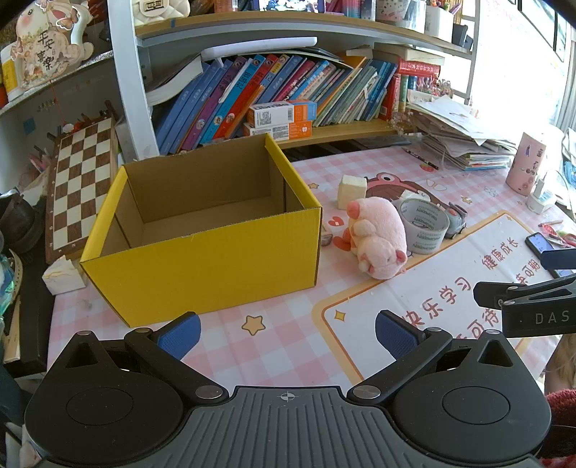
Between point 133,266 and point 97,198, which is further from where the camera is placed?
point 97,198

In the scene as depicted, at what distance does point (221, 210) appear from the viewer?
1.407ft

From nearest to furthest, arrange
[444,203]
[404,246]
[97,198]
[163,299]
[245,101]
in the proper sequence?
[163,299], [404,246], [97,198], [444,203], [245,101]

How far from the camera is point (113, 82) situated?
0.483m

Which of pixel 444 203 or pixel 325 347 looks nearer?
pixel 325 347

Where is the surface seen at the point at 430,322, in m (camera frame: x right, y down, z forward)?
(0.166, 0.088, 0.278)

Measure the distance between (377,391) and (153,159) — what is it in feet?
1.322

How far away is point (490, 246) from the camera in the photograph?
36.8 cm

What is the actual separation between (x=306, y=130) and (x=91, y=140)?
1.480 feet

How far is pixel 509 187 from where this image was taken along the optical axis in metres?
0.528

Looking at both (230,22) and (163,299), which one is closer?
(163,299)

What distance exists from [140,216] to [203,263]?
23.6 cm

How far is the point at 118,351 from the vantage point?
0.079 metres

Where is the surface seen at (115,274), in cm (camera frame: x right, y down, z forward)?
(-16.5, 2.4, 21.6)

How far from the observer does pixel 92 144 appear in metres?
0.372

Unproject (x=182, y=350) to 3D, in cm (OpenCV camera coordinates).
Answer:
(-4.9, 4.7, 11.1)

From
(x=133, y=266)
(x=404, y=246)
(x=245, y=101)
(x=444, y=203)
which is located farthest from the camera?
(x=245, y=101)

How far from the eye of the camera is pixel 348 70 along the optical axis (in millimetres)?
537

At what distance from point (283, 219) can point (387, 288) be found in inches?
6.72

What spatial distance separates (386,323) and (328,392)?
0.236 feet

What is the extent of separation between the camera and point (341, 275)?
0.334 metres

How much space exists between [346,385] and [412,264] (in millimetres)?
195

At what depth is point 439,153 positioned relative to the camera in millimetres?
618
